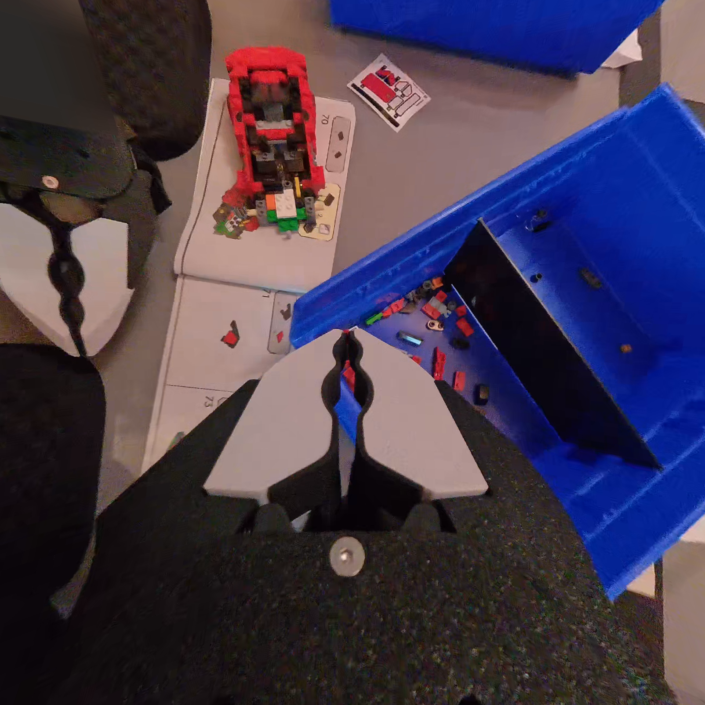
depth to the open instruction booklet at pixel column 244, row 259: 247 millimetres
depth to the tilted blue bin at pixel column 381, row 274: 187 millimetres
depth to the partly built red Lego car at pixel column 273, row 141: 250 millimetres
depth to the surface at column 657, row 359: 274 millimetres
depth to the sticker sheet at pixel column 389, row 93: 286 millimetres
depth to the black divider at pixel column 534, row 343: 219 millimetres
